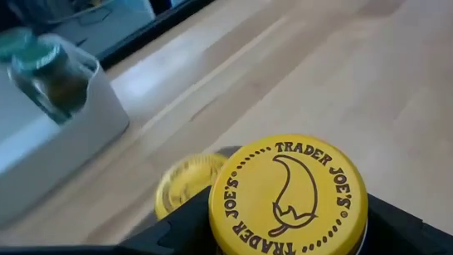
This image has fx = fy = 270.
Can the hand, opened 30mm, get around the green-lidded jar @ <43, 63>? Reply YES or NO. NO
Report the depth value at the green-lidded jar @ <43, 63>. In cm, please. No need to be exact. 25cm
